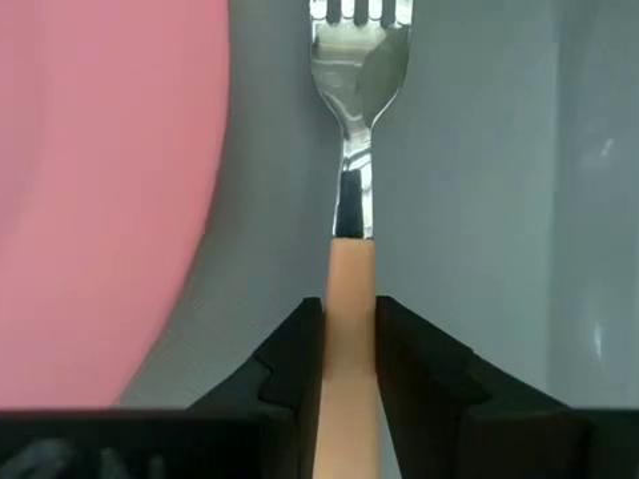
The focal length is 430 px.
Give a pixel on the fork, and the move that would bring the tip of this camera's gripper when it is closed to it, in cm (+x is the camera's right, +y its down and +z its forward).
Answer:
[349, 159], offset (-0.1, -3.8, -0.5)

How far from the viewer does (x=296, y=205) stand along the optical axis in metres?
0.114

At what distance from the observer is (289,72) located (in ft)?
0.358

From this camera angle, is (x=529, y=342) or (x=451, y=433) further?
(x=529, y=342)

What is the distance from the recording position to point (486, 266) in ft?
0.419

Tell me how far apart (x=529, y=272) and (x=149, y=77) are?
0.378ft

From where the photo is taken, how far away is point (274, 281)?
0.379ft

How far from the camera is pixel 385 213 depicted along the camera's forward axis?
119 millimetres

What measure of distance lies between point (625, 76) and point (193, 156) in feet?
0.365

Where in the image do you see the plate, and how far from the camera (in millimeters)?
(32,186), 95 millimeters

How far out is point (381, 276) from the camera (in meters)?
0.121

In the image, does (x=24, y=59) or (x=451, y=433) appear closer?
(x=451, y=433)

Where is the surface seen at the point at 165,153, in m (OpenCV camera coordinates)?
(-0.032, -0.018, 0.089)

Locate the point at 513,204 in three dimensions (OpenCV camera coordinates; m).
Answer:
(0.056, -0.010, 0.126)

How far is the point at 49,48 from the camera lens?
0.092m

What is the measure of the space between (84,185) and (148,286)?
0.027m

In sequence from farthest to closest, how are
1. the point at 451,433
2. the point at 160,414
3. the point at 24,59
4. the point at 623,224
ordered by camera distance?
the point at 623,224 > the point at 24,59 > the point at 451,433 > the point at 160,414

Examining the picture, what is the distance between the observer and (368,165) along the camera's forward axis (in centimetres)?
10.4

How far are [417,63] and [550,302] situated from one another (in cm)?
8.2
